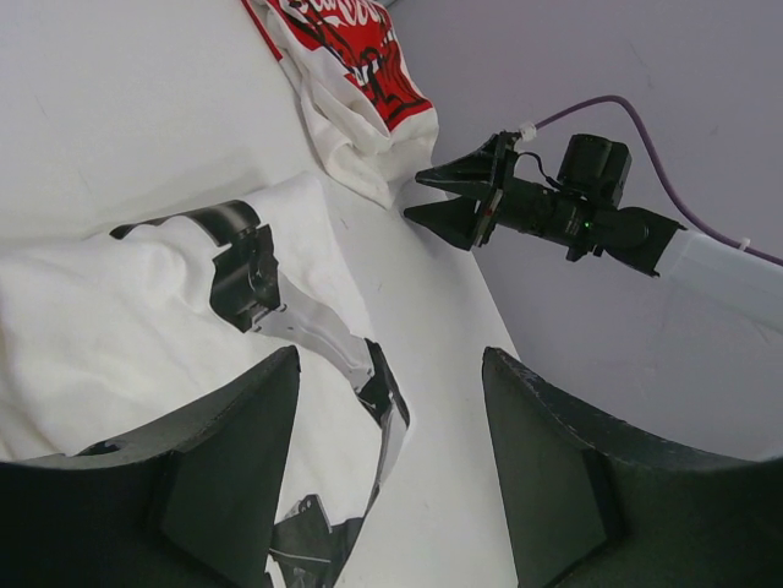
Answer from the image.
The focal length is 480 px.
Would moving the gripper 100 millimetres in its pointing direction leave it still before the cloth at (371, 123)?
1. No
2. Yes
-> 2. Yes
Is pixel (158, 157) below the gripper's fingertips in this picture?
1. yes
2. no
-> 2. no
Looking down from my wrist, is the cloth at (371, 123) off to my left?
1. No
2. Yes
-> 2. Yes
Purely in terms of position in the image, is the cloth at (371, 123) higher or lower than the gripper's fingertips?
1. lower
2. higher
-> 2. higher
